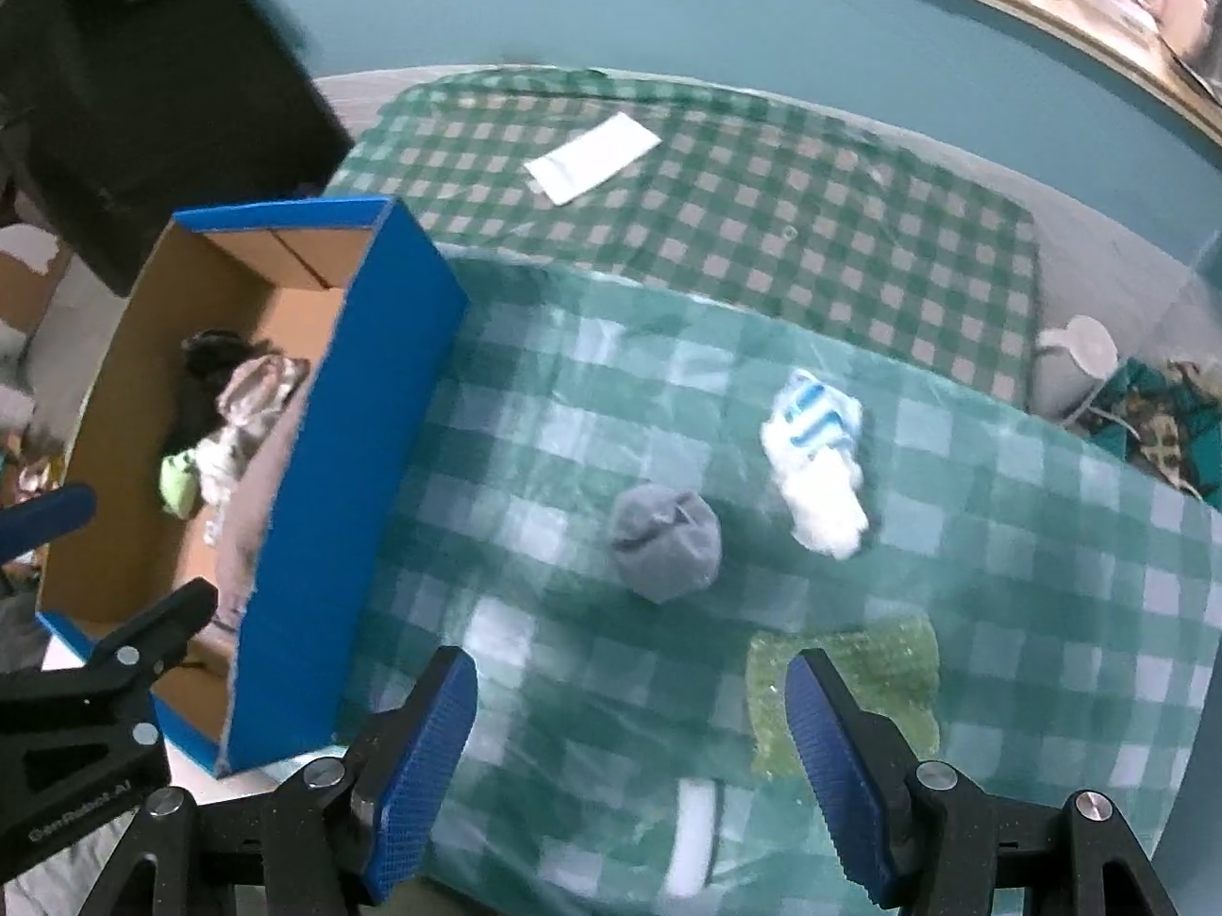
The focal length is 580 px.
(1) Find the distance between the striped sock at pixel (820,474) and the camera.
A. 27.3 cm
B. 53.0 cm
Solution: A
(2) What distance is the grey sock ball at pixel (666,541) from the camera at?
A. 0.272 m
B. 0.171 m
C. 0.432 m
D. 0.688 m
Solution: A
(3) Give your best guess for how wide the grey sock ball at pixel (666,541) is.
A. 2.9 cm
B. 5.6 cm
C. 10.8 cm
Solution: B
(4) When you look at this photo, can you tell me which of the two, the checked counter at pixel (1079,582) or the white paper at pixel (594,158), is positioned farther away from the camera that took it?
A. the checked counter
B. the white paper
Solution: B
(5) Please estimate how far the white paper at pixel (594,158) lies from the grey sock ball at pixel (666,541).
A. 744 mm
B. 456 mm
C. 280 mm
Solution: A
